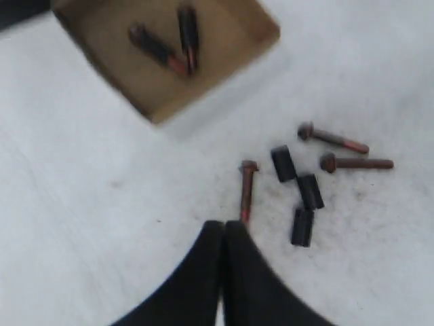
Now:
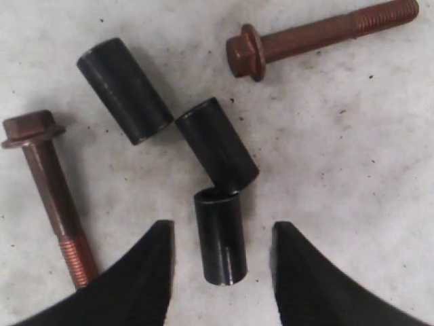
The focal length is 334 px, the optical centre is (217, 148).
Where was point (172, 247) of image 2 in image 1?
on the gripper
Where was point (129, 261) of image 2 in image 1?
on the gripper
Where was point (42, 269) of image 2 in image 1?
[213, 171]
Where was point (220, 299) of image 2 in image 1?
[282, 212]
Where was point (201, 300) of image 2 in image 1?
[274, 210]
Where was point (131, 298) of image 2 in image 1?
on the gripper
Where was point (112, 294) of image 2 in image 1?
on the gripper
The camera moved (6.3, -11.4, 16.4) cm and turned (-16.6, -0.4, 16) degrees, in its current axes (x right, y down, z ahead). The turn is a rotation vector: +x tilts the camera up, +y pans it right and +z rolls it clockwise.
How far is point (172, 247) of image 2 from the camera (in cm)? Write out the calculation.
Match in image 1: it moves with the camera, so can't triangulate
Depth ≈ 10.8 cm
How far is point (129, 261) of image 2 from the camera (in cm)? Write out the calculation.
Match in image 1: it moves with the camera, so can't triangulate
Depth ≈ 8.6 cm
